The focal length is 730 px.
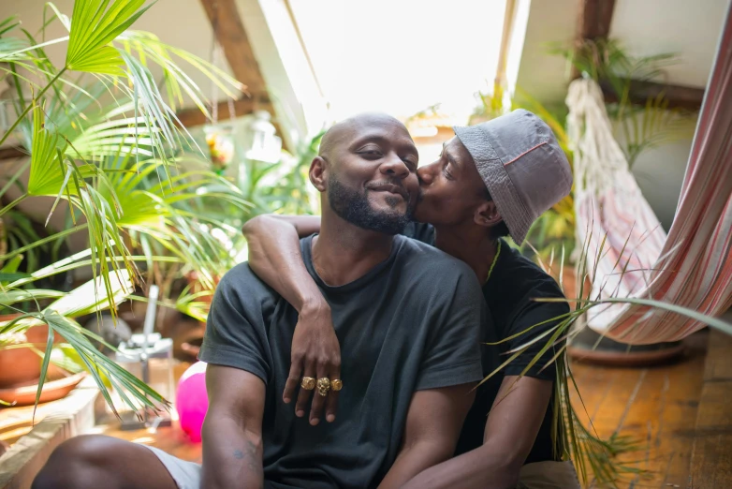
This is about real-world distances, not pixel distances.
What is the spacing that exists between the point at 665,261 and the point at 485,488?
0.62 meters

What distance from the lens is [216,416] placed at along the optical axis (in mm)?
1411

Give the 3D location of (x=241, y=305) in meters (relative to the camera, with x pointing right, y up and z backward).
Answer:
(-0.26, -0.13, -1.54)

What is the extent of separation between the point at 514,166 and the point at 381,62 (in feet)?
10.5

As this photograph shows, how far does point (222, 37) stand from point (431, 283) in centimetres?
264

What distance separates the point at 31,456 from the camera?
6.18 feet

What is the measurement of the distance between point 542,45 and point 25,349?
2.94m

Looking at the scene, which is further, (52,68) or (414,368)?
(52,68)

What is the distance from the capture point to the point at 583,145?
3.60 meters

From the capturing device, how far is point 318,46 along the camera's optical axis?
434 centimetres

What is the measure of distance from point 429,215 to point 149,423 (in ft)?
5.04

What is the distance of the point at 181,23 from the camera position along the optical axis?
3.27 meters

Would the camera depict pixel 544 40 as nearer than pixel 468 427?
No

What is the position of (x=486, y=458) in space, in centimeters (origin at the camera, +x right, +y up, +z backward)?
(23, -41, -139)

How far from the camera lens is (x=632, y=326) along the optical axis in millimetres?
1650

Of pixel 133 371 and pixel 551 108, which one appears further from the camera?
pixel 551 108

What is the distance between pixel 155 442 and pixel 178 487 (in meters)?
1.16

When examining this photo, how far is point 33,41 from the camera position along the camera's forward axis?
5.92 ft

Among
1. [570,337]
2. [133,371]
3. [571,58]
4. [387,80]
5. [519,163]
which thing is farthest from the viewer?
[387,80]

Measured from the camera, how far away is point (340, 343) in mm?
1531

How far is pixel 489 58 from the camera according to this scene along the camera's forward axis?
4.59m

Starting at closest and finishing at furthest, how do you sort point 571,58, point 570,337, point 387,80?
1. point 570,337
2. point 571,58
3. point 387,80

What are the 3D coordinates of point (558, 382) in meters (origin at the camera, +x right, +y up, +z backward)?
(0.39, -0.28, -1.48)
